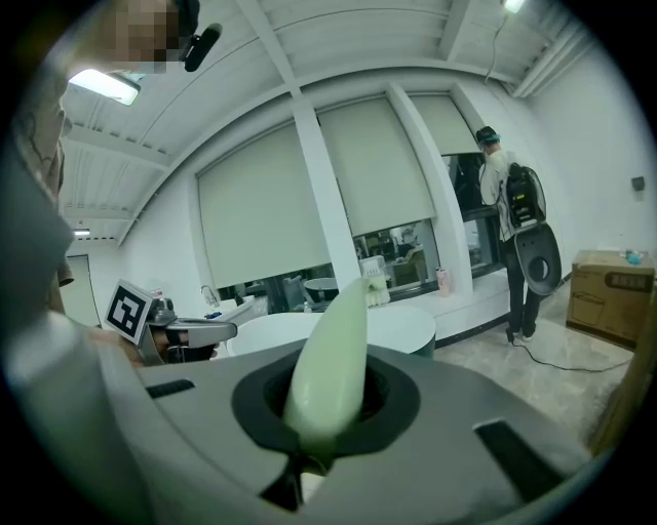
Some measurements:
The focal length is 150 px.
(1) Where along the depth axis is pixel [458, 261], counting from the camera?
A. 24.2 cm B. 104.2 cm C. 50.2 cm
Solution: B. 104.2 cm
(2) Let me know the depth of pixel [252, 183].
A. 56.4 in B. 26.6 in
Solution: A. 56.4 in
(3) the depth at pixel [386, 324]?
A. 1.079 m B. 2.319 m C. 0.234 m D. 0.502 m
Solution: A. 1.079 m
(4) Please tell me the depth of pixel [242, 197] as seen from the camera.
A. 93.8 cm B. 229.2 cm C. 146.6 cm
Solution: C. 146.6 cm
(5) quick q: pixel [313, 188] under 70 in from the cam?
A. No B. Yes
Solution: B. Yes
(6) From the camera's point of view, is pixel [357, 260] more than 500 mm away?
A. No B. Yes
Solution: B. Yes
